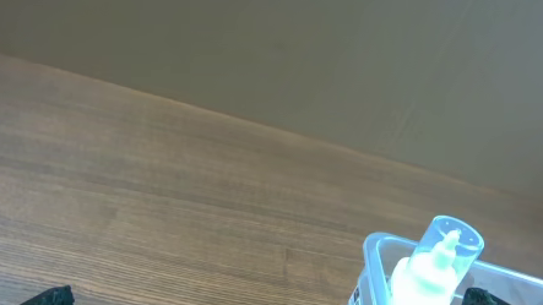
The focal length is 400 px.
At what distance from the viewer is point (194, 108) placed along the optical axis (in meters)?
0.603

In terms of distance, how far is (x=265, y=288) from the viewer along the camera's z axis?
33.3 cm

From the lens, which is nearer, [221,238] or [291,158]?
[221,238]

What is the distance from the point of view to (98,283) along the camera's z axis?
0.287m

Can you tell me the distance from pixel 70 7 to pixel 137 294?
427mm

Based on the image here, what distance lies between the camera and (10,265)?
27.9 cm

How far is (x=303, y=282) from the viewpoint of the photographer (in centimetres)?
35.4

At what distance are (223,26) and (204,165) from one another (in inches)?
8.14

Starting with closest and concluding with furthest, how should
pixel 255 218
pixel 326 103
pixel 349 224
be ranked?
1. pixel 255 218
2. pixel 349 224
3. pixel 326 103

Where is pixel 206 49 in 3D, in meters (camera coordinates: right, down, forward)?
(-0.092, -0.146, 0.570)

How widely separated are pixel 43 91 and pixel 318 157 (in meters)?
0.381

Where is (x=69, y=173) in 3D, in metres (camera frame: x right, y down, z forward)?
(-0.199, 0.021, 0.388)

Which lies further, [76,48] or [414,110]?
[414,110]

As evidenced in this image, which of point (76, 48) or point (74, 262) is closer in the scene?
point (74, 262)

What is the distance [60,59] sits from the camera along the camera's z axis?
0.575 metres

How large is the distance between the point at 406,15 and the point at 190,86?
321mm

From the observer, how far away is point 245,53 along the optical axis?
0.573m

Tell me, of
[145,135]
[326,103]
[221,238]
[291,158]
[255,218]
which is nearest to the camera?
[221,238]

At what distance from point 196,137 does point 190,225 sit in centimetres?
18.0

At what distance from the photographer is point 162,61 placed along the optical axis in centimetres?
57.8

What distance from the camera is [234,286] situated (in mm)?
325

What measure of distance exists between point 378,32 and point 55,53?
1.502 feet

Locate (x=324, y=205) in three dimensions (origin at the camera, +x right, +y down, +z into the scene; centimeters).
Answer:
(6.3, 6.4, 47.9)
